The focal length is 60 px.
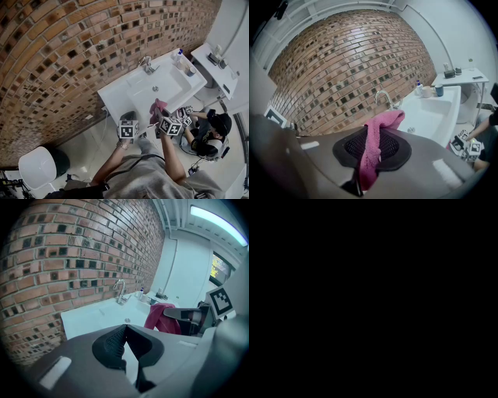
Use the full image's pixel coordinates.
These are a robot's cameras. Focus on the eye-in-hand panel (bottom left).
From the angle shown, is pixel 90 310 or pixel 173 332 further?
pixel 90 310

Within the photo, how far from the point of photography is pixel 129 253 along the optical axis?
0.471 metres

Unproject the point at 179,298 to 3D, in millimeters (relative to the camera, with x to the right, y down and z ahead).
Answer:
(1378, 7, 1194)

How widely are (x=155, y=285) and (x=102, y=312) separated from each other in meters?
1.586

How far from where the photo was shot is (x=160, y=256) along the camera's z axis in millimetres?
1251

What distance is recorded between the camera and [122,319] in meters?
0.460

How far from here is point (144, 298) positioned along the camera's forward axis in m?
0.759

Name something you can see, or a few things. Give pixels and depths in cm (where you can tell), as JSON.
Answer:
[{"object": "faucet", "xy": [120, 291]}, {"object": "cloth", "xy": [163, 319], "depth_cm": 14.6}]

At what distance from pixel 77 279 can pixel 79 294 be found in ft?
0.326

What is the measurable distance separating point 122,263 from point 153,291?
141.0 cm

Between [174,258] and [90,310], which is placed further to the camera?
[174,258]

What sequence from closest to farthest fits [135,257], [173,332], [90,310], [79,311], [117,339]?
1. [117,339]
2. [173,332]
3. [79,311]
4. [90,310]
5. [135,257]

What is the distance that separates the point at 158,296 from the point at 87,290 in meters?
1.311

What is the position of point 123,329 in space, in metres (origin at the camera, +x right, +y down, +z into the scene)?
(-0.003, 0.056, 0.094)

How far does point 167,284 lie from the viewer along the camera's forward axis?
4.344 feet

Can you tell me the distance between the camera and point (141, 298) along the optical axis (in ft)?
2.573

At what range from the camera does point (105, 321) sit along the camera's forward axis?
0.385m

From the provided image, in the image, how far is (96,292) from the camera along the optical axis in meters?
0.413
